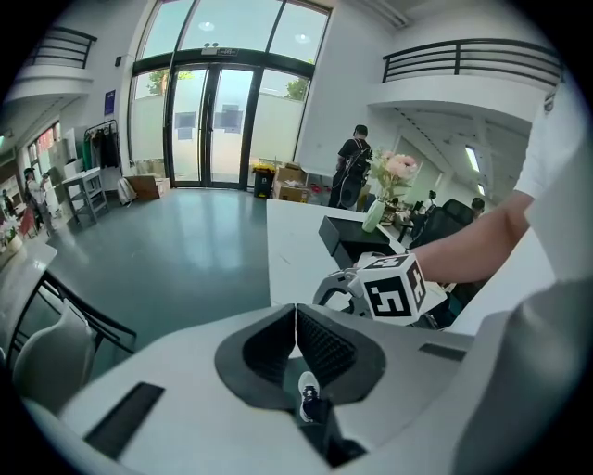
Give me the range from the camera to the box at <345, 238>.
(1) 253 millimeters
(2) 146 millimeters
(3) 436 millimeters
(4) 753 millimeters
3
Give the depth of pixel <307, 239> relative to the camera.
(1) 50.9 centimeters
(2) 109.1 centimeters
1
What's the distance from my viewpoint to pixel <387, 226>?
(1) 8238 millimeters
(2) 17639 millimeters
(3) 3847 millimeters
3
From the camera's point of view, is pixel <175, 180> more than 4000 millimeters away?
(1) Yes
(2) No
2
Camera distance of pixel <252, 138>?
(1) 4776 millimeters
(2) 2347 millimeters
2
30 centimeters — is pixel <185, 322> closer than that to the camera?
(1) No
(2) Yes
1
